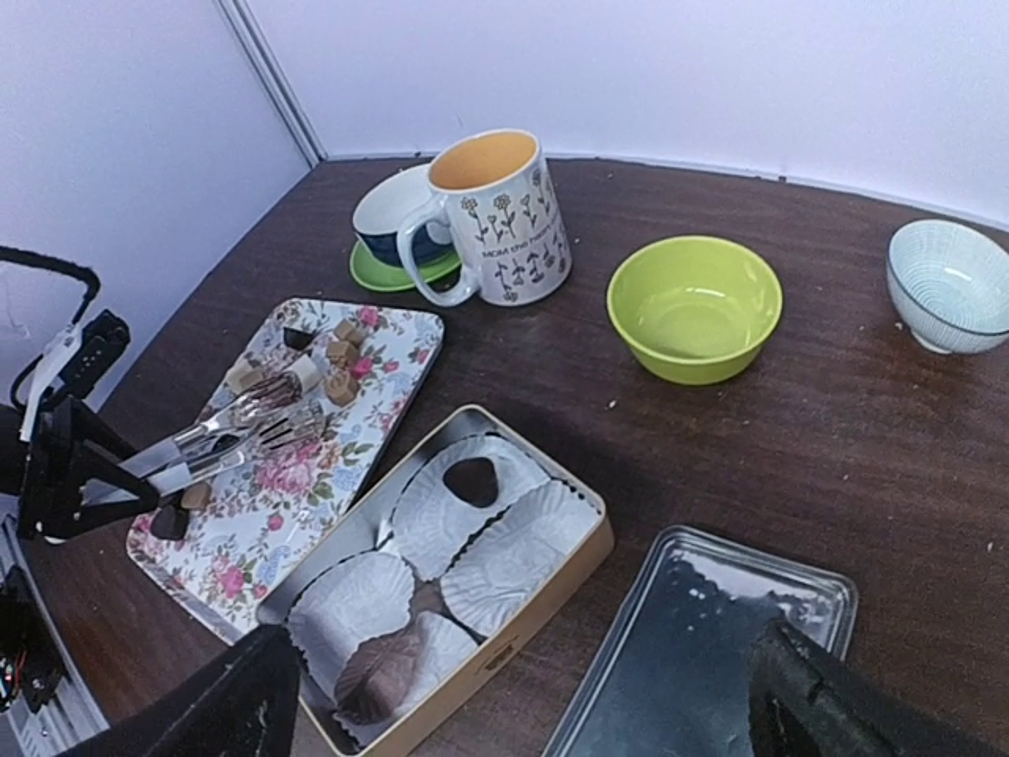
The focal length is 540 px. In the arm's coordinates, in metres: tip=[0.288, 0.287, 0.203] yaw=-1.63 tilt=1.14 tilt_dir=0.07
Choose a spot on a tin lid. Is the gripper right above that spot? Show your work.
Tin lid: pixel (664, 689)
Spot straight below the gripper: (623, 714)
Error right in the image ≈ 0.021 m
Error up in the image ≈ 0.010 m
Image right, in the arm's axes = (cos(yaw), sin(yaw)) = (cos(-1.63), sin(-1.63)) = (-0.059, -0.998)
Image up, in the arm's axes = (-sin(yaw), cos(yaw)) = (0.998, -0.059)
Move = error right × image right + error up × image up = 0.021 × (-0.059, -0.998) + 0.010 × (0.998, -0.059) = (0.009, -0.022) m
Target = tip + move = (0.288, 0.287) + (0.009, -0.022) = (0.297, 0.265) m
Distance to move = √(0.009² + (-0.022)²) = 0.024 m
Lined up (within 0.02 m)? 0.024 ≥ 0.02, so no
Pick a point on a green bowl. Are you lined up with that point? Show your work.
Green bowl: pixel (691, 300)
Spot straight below the gripper: (623, 714)
Error right in the image ≈ 0.082 m
Error up in the image ≈ 0.260 m
Image right, in the arm's axes = (cos(yaw), sin(yaw)) = (cos(-1.63), sin(-1.63)) = (-0.059, -0.998)
Image up, in the arm's axes = (-sin(yaw), cos(yaw)) = (0.998, -0.059)
Move = error right × image right + error up × image up = 0.082 × (-0.059, -0.998) + 0.260 × (0.998, -0.059) = (0.255, -0.097) m
Target = tip + move = (0.288, 0.287) + (0.255, -0.097) = (0.543, 0.190) m
Distance to move = √(0.255² + (-0.097)²) = 0.273 m
Lined up (within 0.02 m)? 0.273 ≥ 0.02, so no
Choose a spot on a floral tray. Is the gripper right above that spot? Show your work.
Floral tray: pixel (275, 508)
Spot straight below the gripper: (623, 714)
Error right in the image ≈ -0.241 m
Error up in the image ≈ 0.144 m
Image right, in the arm's axes = (cos(yaw), sin(yaw)) = (cos(-1.63), sin(-1.63)) = (-0.059, -0.998)
Image up, in the arm's axes = (-sin(yaw), cos(yaw)) = (0.998, -0.059)
Move = error right × image right + error up × image up = -0.241 × (-0.059, -0.998) + 0.144 × (0.998, -0.059) = (0.158, 0.232) m
Target = tip + move = (0.288, 0.287) + (0.158, 0.232) = (0.446, 0.519) m
Distance to move = √(0.158² + 0.232²) = 0.281 m
Lined up (within 0.02 m)? 0.281 ≥ 0.02, so no
